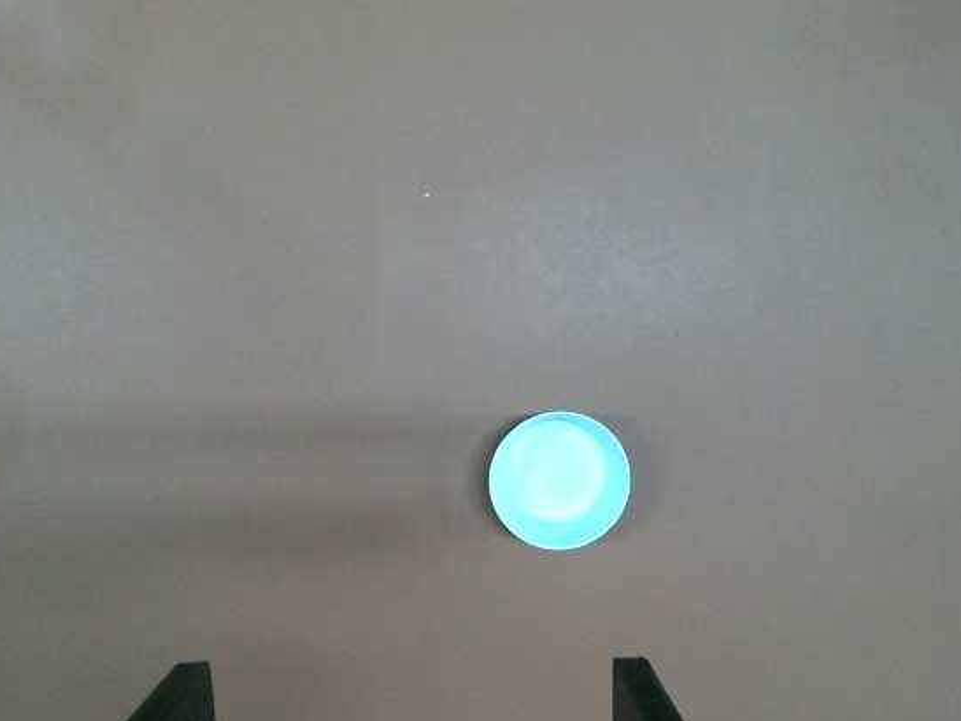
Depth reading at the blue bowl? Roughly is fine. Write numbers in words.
twenty-four inches
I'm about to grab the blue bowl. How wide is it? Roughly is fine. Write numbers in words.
five inches
